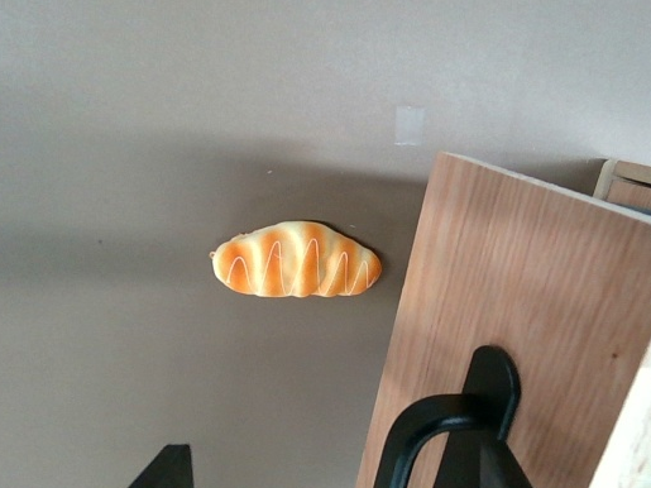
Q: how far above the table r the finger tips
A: Approx. 0.260 m.
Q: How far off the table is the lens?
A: Approx. 0.393 m.
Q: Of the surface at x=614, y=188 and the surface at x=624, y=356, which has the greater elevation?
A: The surface at x=624, y=356.
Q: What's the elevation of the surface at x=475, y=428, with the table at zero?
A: Approx. 0.270 m.
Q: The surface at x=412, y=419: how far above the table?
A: Approx. 0.262 m.
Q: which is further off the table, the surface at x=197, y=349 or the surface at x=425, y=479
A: The surface at x=425, y=479.
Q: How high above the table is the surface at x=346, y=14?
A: Approx. 0.000 m.
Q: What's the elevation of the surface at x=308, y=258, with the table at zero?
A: Approx. 0.040 m.
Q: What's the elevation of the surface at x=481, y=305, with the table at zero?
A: Approx. 0.244 m.
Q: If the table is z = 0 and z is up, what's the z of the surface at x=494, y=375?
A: Approx. 0.265 m.
